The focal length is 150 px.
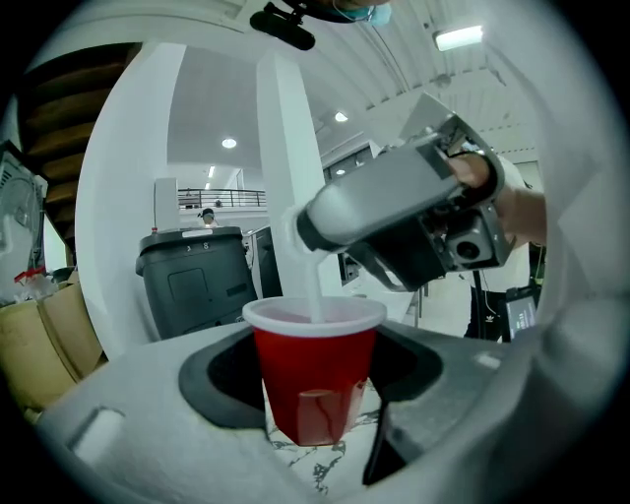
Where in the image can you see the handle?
(313, 286)

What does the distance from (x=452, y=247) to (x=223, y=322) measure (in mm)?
836

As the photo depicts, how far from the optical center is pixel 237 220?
435.3 centimetres

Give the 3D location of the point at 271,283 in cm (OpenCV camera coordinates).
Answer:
(-33.1, 26.0, 107.8)

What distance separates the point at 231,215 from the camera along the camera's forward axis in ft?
13.839

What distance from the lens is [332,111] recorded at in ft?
10.207

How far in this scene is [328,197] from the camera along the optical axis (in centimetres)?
5.6

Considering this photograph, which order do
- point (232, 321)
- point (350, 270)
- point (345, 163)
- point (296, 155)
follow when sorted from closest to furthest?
point (296, 155) → point (232, 321) → point (350, 270) → point (345, 163)

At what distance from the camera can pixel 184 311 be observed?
1.603 feet

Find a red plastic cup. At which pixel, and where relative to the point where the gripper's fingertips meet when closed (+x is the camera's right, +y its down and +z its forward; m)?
[316,379], offset (-0.007, 0.006, -0.055)

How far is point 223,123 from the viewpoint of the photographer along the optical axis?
2735 millimetres

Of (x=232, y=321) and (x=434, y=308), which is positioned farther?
(x=434, y=308)

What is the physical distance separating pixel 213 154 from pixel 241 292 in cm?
498.0

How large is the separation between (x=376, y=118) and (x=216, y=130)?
12.785ft

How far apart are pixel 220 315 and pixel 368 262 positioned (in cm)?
76.3

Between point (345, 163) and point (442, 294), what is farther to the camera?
point (345, 163)

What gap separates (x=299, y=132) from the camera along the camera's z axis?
58.8cm

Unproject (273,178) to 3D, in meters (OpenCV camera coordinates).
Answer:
(-0.195, -0.329, 0.638)

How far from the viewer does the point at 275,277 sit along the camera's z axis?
1025 millimetres
